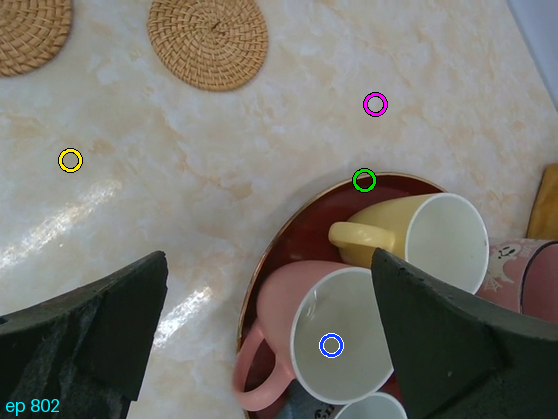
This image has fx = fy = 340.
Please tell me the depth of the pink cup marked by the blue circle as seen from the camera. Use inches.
10.0
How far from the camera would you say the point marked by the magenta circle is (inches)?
13.6
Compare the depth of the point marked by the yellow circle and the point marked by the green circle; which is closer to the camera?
point marked by the yellow circle
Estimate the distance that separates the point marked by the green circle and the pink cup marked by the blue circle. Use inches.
5.7
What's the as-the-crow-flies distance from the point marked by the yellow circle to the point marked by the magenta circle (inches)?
11.0
